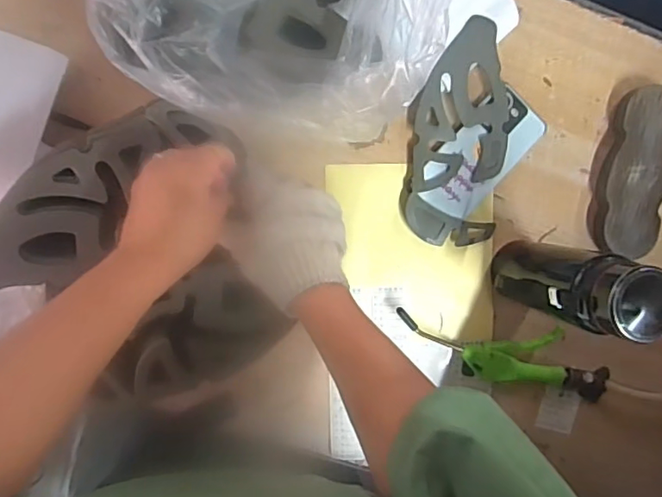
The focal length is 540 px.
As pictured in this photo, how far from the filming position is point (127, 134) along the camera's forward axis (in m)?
0.46

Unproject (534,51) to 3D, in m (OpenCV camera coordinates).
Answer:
(0.241, -0.233, 0.639)

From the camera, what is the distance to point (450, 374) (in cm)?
66.6

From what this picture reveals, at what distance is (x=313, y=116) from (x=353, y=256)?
0.24m

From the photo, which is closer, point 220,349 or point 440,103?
point 220,349

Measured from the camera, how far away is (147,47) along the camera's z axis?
40.8cm

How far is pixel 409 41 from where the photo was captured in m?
0.44

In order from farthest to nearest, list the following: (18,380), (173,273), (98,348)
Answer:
(173,273) > (98,348) > (18,380)

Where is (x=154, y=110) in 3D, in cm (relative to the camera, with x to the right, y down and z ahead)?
(-15.0, -11.8, 45.8)

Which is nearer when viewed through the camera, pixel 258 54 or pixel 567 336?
pixel 258 54

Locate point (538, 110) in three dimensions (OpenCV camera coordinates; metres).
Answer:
(0.247, -0.163, 0.642)

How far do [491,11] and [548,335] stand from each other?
1.243ft

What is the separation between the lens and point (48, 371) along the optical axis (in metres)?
0.34

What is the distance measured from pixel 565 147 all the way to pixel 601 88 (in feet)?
0.27

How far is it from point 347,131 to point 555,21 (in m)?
0.36

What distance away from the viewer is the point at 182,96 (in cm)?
42.5

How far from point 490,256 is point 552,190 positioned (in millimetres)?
113

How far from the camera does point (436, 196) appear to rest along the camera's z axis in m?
0.62

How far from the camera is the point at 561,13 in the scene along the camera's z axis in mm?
638

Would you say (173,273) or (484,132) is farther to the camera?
(484,132)

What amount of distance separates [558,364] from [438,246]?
0.753 ft

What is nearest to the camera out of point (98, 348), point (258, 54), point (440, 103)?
point (98, 348)

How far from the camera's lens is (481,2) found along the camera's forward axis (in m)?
0.60
